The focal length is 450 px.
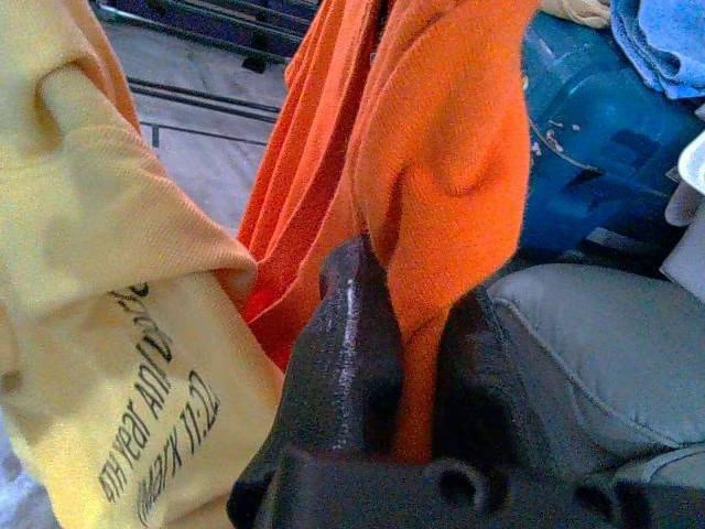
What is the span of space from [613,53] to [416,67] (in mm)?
615

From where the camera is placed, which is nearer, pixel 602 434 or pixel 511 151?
pixel 511 151

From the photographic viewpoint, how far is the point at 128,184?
5.67 inches

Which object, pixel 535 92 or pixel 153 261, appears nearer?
pixel 153 261

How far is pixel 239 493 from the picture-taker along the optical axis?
0.065 metres

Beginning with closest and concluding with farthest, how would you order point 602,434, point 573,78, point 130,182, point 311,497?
1. point 311,497
2. point 130,182
3. point 602,434
4. point 573,78

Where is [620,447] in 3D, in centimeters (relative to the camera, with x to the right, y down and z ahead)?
(23.5, 16.4, 39.6)

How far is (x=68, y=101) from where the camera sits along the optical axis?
0.145 meters

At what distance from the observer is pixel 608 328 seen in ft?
1.525

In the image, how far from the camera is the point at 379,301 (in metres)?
0.063

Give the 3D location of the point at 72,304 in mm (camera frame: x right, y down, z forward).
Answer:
(-108, 16, 171)

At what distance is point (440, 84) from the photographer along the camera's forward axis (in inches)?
2.38

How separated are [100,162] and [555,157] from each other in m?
0.508

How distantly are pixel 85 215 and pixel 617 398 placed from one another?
44.4 cm

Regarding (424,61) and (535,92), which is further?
(535,92)

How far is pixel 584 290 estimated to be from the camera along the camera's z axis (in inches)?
19.96

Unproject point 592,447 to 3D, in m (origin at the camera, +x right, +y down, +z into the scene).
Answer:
(0.221, 0.173, 0.418)

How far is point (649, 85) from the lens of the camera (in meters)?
0.507

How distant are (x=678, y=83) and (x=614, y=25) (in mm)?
123

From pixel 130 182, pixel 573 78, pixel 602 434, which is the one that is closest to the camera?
pixel 130 182

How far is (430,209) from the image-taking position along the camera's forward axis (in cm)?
6.1

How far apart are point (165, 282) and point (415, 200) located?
11.8cm

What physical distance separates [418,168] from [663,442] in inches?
17.28
